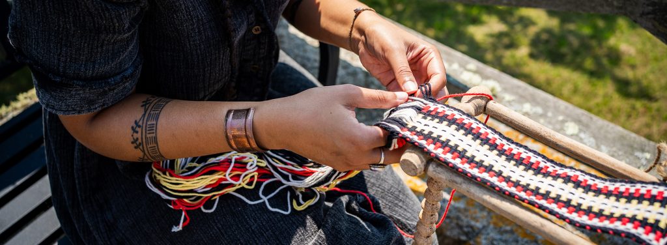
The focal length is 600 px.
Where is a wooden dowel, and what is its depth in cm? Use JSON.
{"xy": [566, 143], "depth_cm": 74.3}
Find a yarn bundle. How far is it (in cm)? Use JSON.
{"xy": [237, 176], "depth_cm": 85.7}
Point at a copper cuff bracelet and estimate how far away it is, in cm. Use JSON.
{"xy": [241, 131], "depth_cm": 75.5}
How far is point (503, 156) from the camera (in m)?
0.717
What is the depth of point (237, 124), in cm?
75.6
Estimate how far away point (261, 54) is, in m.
0.916
